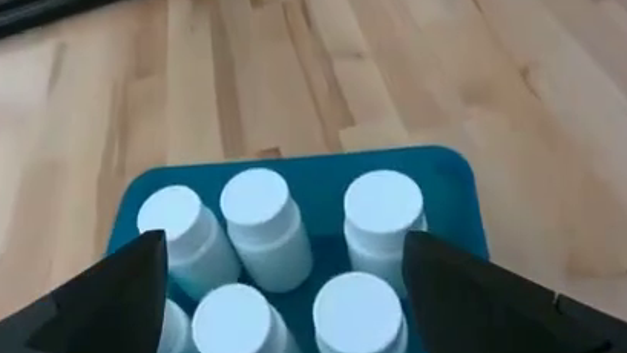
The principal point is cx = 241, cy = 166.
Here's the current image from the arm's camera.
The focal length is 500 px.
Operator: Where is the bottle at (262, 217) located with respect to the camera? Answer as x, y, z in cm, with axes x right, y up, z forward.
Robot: (1.1, -2.6, 25.4)
